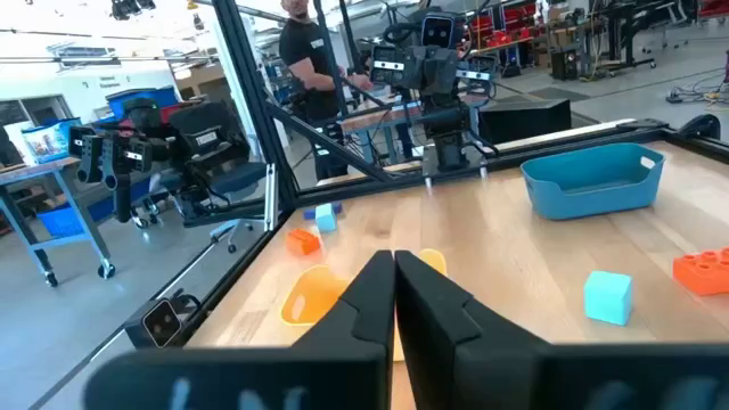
### How much distance separates the camera from the spot at (449, 197) (metres)? Roughly is fine. Return JSON.
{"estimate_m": 0.6}

### How far does the spot at (115, 30) lie from the point of view of this shot (metres)? Roughly is fine. Return JSON.
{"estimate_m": 4.5}

### Tell me how far it is between the spot at (643, 371) and the spot at (76, 54). In metres, please. Roughly is fine. Return JSON.
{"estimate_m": 5.8}

### which is nearer, the spot at (76, 54) or the spot at (718, 152)
Return JSON.
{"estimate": "spot at (718, 152)"}

### delta depth the spot at (105, 290) vs the spot at (643, 371) (metres)? Roughly is fine. Return JSON.
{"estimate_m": 2.7}

### What is the depth value of the spot at (149, 47) (metres)? Roughly is fine. Return JSON.
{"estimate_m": 4.7}

### How far is the spot at (115, 30) from the spot at (718, 152) (metres)? Roughly is fine. Return JSON.
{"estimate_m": 5.7}

